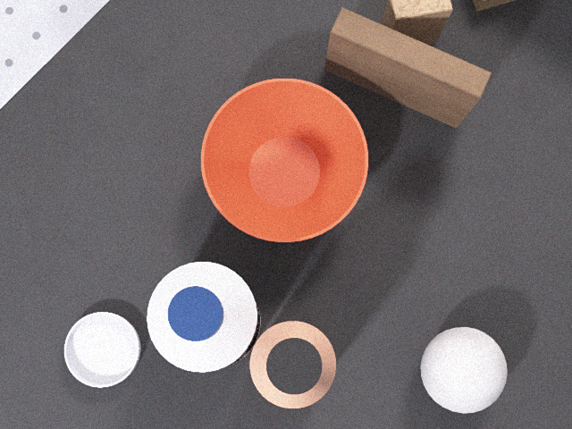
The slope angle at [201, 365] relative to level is 55 deg.
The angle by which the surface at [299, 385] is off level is 0 deg.
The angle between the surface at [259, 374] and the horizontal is 67 deg.
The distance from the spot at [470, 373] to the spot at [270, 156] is 20.5 centimetres.
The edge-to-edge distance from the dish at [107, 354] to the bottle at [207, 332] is 2.1 centimetres.
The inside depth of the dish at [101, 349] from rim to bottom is 1.0 centimetres.
